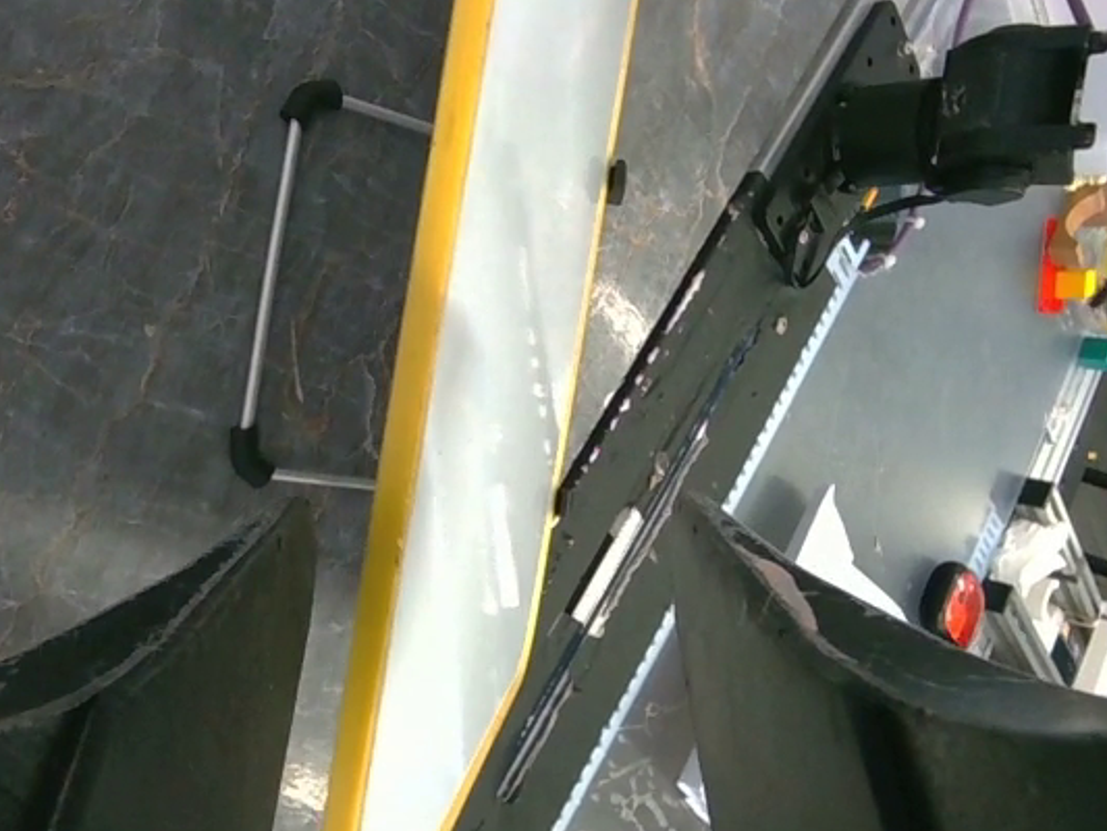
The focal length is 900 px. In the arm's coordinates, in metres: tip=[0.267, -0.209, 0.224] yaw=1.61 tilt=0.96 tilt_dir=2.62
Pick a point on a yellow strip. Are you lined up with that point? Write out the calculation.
Yellow strip: at (439, 221)
Where the gripper would land if lowered straight down: (433, 494)
Gap right in the picture ~ -0.003 m
Gap up in the picture ~ 0.047 m
Picture right, in the arm's axes = (cos(yaw), sin(yaw)) = (cos(1.61), sin(1.61)) = (-0.039, 0.999)
Picture up, in the arm's axes = (-sin(yaw), cos(yaw)) = (-0.999, -0.039)
Move = gap right * picture right + gap up * picture up = -0.003 * (-0.039, 0.999) + 0.047 * (-0.999, -0.039) = (-0.047, -0.005) m
Target = tip + move = (0.267, -0.209) + (-0.047, -0.005) = (0.220, -0.214) m
Distance to move = sqrt((-0.047)**2 + (-0.005)**2) = 0.047 m
Lined up (within 0.02 m)? 0.047 >= 0.02, so no
